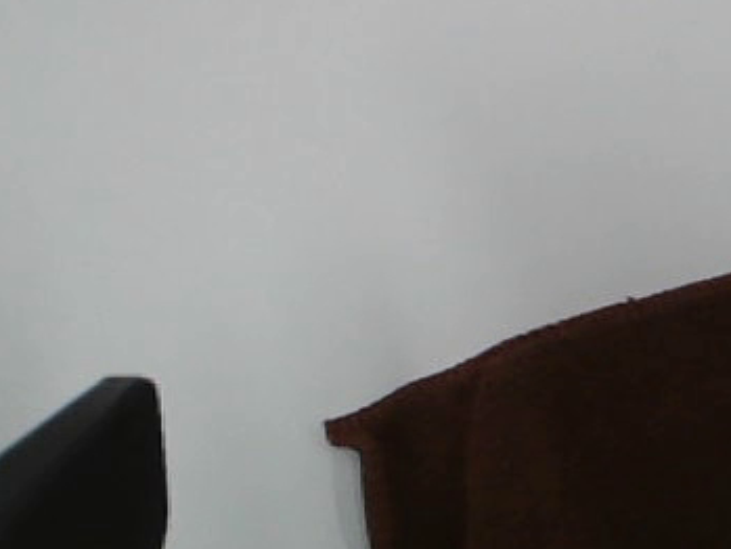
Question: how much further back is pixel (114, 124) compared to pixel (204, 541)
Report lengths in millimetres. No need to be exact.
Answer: 81 millimetres

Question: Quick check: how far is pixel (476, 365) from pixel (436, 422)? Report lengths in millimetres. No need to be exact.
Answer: 16 millimetres

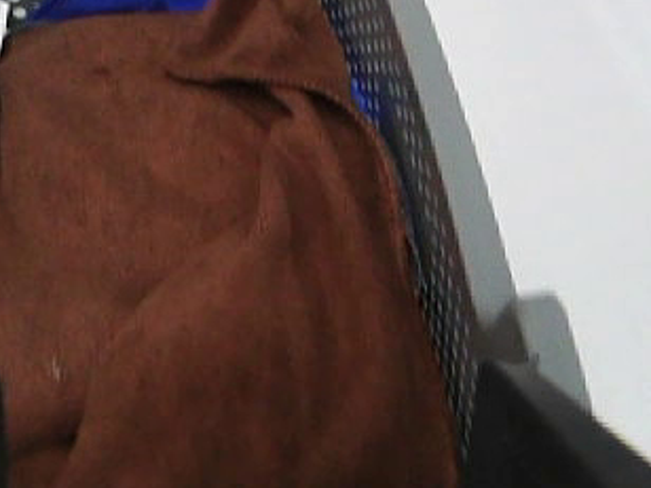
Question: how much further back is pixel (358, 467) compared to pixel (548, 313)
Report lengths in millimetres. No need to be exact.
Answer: 63 millimetres

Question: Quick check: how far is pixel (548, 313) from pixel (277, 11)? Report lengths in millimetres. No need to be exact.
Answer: 217 millimetres

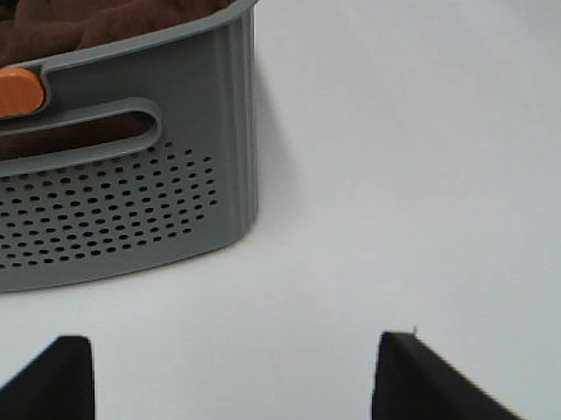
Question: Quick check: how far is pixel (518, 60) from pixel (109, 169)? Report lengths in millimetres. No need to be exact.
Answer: 408 millimetres

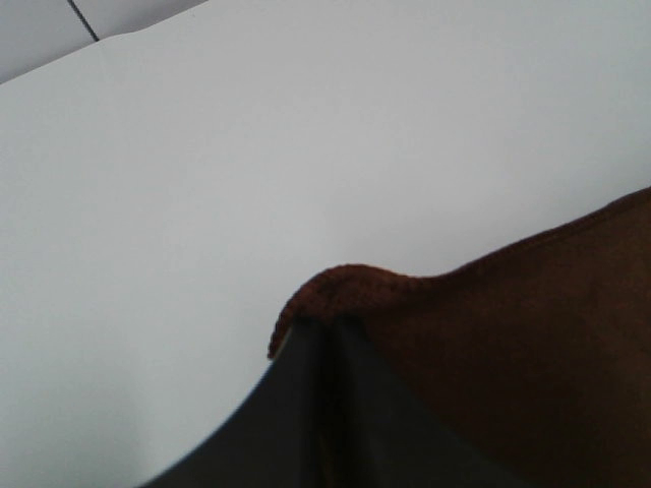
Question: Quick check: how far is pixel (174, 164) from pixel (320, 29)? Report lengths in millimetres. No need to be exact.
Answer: 215 millimetres

